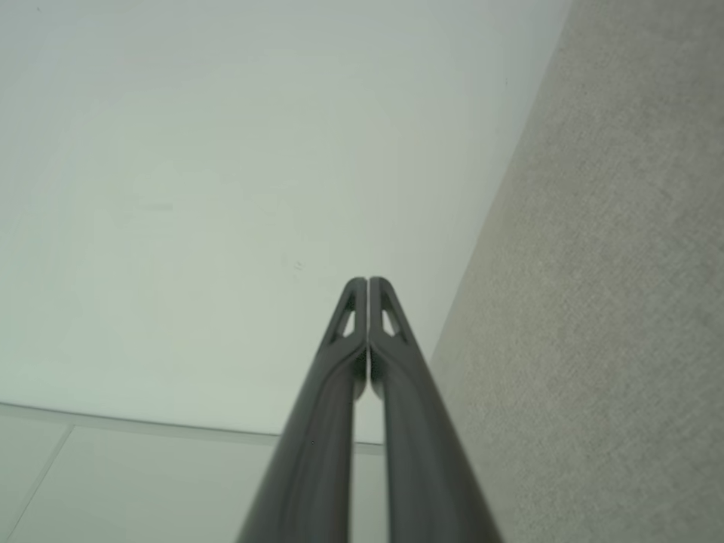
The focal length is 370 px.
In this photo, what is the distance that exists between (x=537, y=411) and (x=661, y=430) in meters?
0.096

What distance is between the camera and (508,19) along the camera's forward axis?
0.473m

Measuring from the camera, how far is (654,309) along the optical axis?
0.174m

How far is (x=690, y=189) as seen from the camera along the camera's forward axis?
163 mm

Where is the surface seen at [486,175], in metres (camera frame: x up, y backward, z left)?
(0.152, -0.573, -0.194)

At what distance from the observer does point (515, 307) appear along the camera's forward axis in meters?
0.308

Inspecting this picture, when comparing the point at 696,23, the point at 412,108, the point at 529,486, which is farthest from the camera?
the point at 412,108

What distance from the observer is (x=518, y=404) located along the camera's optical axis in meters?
0.281

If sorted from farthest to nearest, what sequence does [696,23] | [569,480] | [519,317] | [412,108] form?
[412,108] → [519,317] → [569,480] → [696,23]

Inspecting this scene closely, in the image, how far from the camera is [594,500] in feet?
0.640

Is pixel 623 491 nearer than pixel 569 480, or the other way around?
pixel 623 491

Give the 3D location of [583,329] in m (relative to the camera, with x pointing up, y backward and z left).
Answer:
(-0.035, -0.220, -0.134)

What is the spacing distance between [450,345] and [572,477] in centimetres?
26.0

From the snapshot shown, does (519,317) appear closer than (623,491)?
No

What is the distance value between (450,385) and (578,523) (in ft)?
0.787

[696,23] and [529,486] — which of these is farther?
[529,486]

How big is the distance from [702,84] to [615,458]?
0.188 metres

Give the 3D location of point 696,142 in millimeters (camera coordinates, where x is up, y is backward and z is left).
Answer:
(60, -162, -155)

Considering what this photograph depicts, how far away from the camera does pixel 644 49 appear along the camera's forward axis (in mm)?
202

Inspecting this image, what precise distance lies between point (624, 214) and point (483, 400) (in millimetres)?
212

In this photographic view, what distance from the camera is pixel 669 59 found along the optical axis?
0.602 feet

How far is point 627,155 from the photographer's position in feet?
0.673

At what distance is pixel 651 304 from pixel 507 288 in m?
0.153
